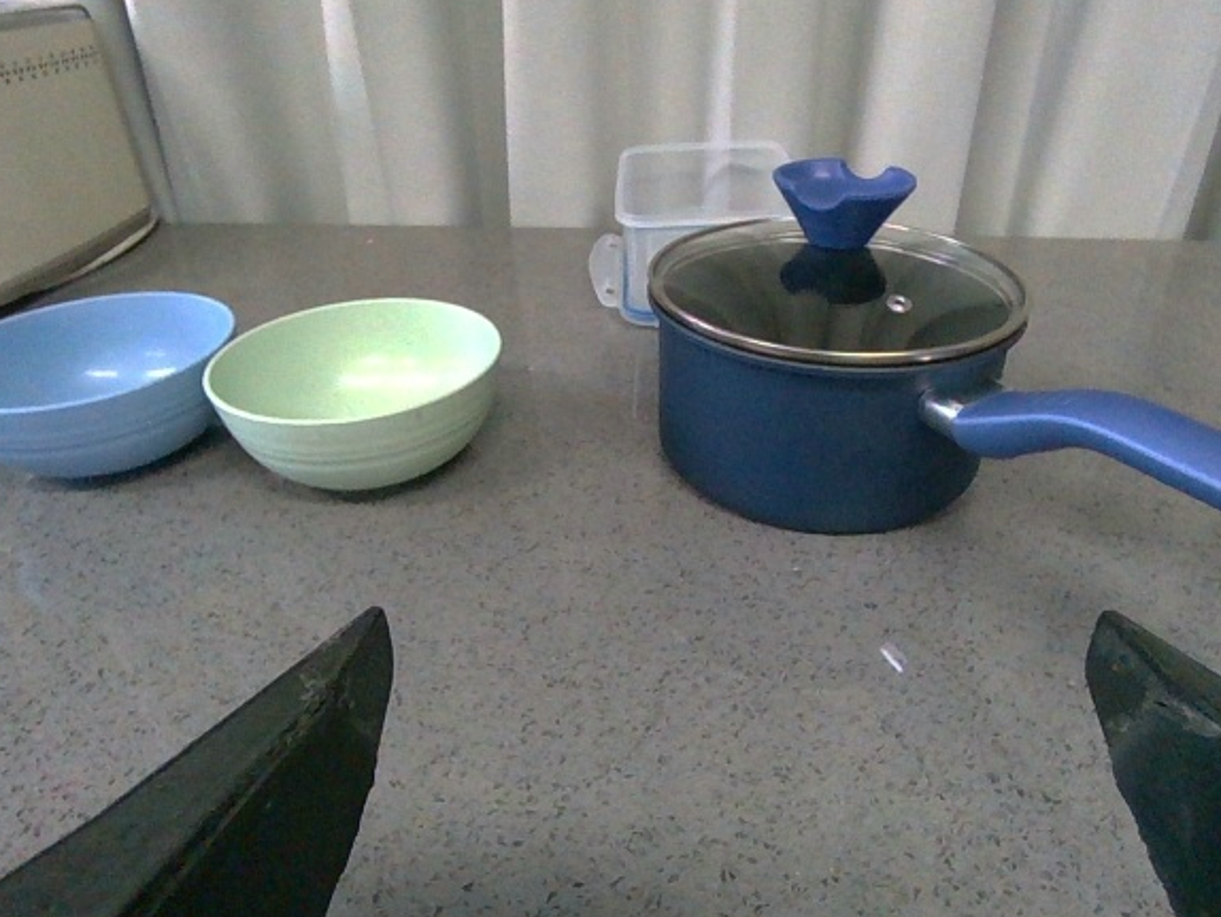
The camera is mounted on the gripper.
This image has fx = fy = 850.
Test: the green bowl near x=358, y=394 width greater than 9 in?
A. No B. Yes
A. No
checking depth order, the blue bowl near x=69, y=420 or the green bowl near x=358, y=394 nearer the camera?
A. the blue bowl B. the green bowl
A. the blue bowl
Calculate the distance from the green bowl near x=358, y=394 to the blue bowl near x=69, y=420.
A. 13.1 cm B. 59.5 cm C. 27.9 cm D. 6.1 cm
A. 13.1 cm
